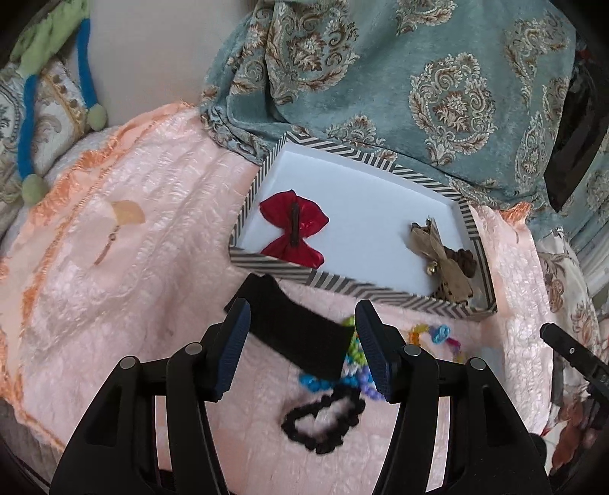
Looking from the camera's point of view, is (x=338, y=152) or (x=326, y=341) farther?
(x=338, y=152)

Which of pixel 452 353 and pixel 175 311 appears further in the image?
pixel 452 353

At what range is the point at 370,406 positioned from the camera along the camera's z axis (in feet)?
0.554

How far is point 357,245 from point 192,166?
25.6 cm

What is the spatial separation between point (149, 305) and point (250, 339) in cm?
9.4

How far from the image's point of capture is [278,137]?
1.174 feet

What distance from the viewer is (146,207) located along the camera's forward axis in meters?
0.254

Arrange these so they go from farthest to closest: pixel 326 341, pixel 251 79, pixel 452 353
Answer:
1. pixel 251 79
2. pixel 452 353
3. pixel 326 341

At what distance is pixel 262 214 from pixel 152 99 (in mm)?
455

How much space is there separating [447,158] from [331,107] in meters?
0.250

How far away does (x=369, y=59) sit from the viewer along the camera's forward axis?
0.290 metres

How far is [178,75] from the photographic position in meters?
0.354

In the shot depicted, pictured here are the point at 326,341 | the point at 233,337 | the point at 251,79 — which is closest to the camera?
the point at 233,337

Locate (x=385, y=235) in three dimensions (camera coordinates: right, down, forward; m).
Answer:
(0.109, -0.019, 0.294)

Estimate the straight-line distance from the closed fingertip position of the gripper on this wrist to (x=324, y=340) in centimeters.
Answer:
6.1

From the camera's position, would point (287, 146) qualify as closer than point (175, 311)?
No

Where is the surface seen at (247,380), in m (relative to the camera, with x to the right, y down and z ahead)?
(-0.044, 0.107, 0.168)

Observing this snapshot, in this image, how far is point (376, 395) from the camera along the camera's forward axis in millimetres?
173

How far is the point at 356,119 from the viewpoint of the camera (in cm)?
36.9

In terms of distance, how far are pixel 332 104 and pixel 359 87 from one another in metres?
0.060

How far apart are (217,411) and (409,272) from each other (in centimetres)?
25.4

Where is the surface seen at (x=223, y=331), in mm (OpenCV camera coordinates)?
(-31, 33, 86)

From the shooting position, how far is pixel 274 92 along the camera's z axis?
329 mm

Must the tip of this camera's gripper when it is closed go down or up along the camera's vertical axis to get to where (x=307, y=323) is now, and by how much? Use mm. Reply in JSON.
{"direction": "down", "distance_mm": 24}

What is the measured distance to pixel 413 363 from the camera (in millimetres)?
67

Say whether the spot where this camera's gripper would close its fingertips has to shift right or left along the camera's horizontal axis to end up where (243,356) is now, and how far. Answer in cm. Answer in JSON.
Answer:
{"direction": "left", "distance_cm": 4.9}

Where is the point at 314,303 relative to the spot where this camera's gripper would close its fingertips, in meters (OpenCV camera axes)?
(0.013, 0.017, 0.093)
